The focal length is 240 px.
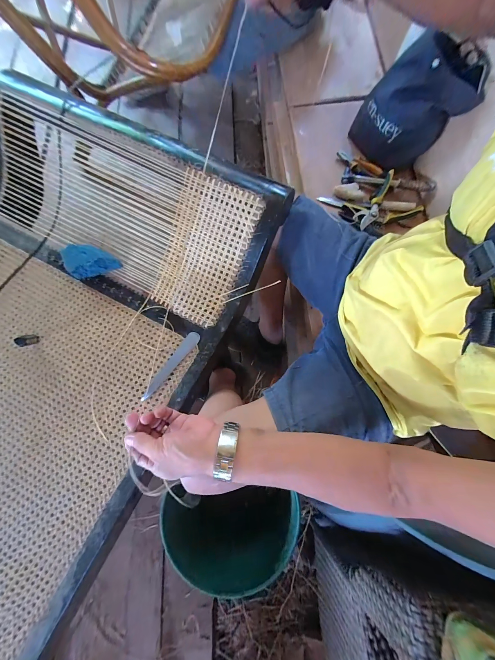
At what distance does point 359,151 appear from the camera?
702 mm

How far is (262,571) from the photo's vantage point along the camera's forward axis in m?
0.47

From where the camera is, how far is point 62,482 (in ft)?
1.57

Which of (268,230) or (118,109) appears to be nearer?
(268,230)

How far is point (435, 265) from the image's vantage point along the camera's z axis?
0.855 feet

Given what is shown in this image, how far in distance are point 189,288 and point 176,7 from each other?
119.2 cm

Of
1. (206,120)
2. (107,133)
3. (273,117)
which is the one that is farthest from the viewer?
(206,120)

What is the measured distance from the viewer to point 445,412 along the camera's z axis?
328mm

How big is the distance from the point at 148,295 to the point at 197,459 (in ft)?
1.38

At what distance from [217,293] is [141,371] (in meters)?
0.25

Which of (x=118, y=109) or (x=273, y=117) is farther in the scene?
(x=118, y=109)

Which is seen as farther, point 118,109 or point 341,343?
point 118,109

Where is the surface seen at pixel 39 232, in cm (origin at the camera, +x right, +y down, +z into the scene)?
(-53.8, -25.3, 61.2)

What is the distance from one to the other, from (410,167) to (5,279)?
1121 mm

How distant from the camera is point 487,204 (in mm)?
198

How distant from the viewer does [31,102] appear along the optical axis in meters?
0.54

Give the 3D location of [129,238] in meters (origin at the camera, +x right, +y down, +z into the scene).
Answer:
(-0.287, -0.223, 0.575)

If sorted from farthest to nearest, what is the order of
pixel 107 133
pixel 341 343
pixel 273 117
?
pixel 273 117 → pixel 107 133 → pixel 341 343

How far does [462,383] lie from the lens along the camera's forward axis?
22.4 cm

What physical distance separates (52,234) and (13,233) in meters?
0.11

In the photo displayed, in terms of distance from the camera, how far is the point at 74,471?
485 millimetres

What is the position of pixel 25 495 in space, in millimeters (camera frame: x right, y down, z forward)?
(-443, 331, 472)

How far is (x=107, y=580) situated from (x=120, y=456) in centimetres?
59.1
